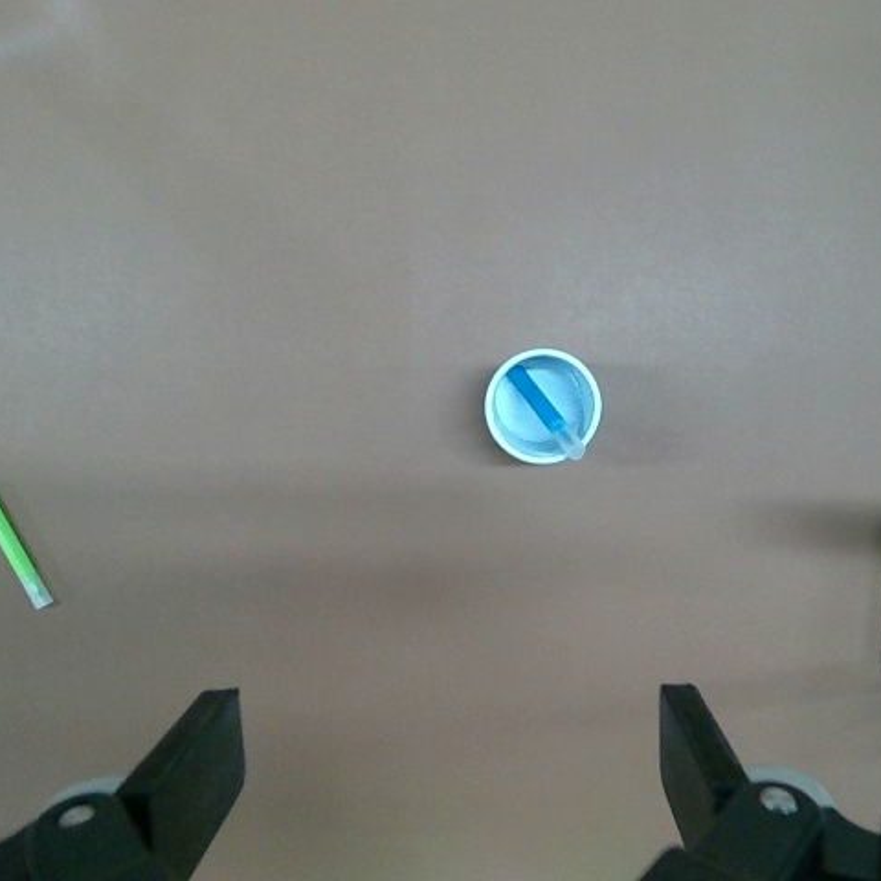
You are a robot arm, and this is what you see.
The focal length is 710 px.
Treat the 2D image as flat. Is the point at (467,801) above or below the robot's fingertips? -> below
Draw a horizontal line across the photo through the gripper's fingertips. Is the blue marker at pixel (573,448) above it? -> yes
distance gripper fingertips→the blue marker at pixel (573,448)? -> 15.7 in
